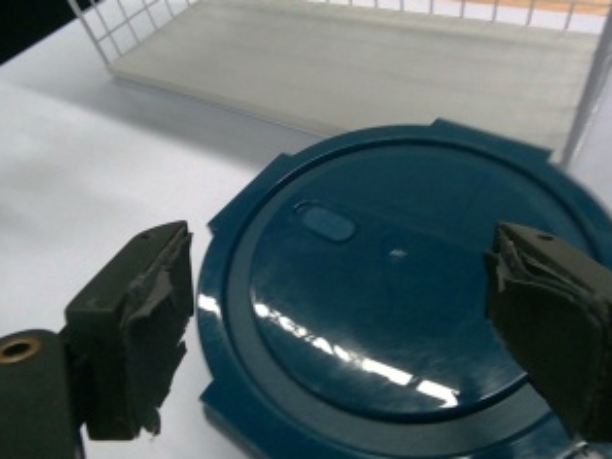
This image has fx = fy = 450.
Prompt: How far does the camera sit from the surface at (124, 404) in cm? Roughly is fine. Return JSON.
Response: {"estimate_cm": 7}

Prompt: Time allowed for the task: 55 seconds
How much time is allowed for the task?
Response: The time allowed for the task is 55 seconds.

Prompt: Give me the depth of the spot at (413, 328). I need it in cm. Roughly is fine. Return JSON.
Response: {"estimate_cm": 14}

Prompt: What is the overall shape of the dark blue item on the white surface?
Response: Round, with protruding tabs

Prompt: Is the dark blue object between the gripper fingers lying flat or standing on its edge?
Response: Lying flat

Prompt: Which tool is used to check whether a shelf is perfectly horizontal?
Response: A spirit level

Prompt: How far from the camera would you say the surface at (277, 227) is in cm? Roughly is fine. Return JSON.
Response: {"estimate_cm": 18}

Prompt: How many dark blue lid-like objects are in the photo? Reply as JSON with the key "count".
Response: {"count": 1}

